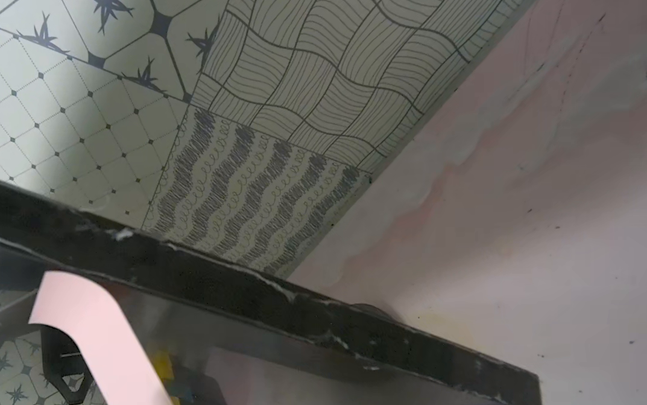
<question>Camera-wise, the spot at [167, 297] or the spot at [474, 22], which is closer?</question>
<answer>the spot at [167, 297]</answer>
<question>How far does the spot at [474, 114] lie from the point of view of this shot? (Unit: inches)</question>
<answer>19.0 inches</answer>
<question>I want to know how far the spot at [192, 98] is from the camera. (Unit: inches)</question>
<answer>18.9 inches</answer>
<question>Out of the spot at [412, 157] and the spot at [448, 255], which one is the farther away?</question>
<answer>the spot at [412, 157]</answer>
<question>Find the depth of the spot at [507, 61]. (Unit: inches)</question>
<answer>18.4 inches</answer>
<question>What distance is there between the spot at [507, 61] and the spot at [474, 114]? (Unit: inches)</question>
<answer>2.0 inches</answer>
